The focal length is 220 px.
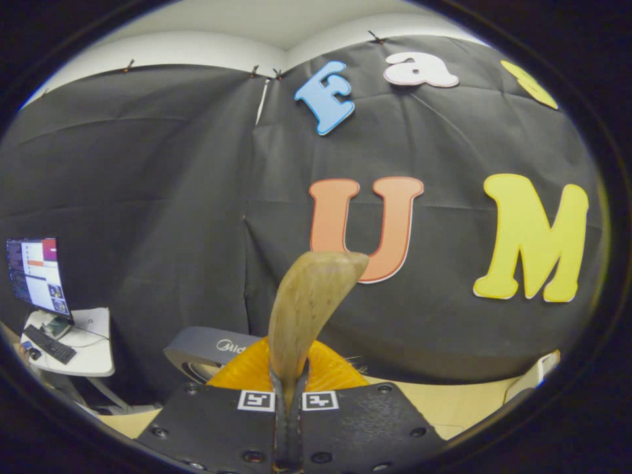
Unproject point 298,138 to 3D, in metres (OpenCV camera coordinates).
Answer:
(-0.053, -0.433, 0.760)

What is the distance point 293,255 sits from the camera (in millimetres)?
716

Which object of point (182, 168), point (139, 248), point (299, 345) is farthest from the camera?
point (182, 168)

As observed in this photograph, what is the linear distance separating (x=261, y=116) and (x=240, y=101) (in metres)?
0.16

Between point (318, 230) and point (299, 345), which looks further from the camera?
point (318, 230)

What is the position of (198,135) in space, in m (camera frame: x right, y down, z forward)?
(-0.484, -0.524, 0.752)

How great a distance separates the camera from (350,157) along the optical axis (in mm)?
614

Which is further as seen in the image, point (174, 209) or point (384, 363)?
point (174, 209)

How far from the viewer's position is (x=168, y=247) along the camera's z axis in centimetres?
65.5

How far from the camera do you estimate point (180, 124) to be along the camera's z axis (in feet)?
2.23

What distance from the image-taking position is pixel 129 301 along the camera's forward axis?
0.61 meters

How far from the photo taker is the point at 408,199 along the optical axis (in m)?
0.51

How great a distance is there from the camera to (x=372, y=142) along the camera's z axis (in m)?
0.57

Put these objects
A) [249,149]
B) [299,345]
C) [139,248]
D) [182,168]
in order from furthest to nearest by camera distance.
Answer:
1. [249,149]
2. [182,168]
3. [139,248]
4. [299,345]

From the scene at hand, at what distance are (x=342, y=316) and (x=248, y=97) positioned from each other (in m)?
1.21

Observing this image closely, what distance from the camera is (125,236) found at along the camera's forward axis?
24.73 inches

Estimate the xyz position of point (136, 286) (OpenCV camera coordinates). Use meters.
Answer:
(-0.703, 0.209, 0.619)

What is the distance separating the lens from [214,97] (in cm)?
76.1

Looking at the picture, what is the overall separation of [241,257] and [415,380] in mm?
826

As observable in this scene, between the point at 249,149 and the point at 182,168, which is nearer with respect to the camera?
the point at 182,168

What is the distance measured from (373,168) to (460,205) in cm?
26.0

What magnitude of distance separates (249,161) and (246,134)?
0.17 m

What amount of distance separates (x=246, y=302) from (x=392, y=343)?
622 millimetres
